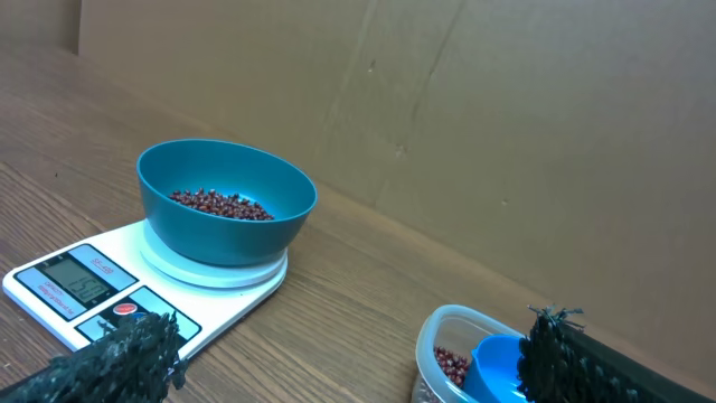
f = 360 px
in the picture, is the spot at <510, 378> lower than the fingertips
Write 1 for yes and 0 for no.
1.

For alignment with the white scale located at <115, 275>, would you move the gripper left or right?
Left.

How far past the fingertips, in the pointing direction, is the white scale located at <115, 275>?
174 mm.

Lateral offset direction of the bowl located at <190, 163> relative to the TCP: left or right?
Left.

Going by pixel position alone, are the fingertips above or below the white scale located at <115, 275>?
Below.

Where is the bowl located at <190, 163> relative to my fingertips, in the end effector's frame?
Left 183 mm, down 58 mm, forward 307 mm.

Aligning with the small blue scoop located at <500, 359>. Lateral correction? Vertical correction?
Right 124 mm, down 181 mm.

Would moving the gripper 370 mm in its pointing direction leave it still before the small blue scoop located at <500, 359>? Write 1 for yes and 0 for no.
0

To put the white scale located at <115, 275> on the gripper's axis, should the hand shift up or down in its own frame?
Down.

